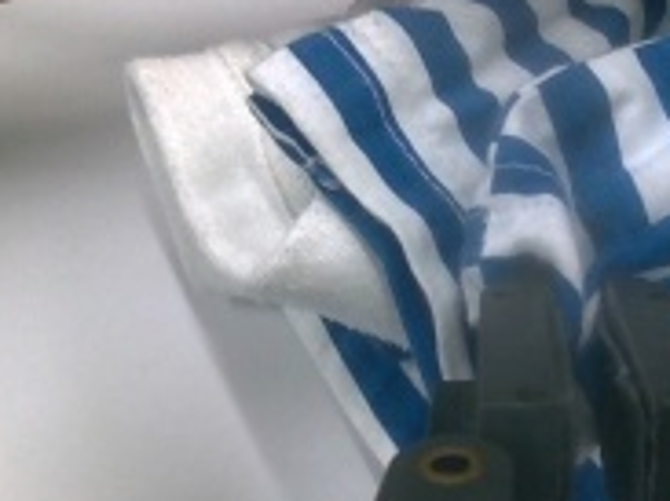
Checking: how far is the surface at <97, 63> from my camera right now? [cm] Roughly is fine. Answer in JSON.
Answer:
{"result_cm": 24}
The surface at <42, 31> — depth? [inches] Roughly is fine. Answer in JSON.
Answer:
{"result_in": 10}
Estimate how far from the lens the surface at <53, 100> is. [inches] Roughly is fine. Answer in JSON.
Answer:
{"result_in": 9}
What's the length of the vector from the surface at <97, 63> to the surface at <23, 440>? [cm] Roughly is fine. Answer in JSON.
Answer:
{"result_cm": 12}
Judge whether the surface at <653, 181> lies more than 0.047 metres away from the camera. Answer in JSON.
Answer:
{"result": true}
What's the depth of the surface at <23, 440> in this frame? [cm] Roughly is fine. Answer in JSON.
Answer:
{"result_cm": 17}
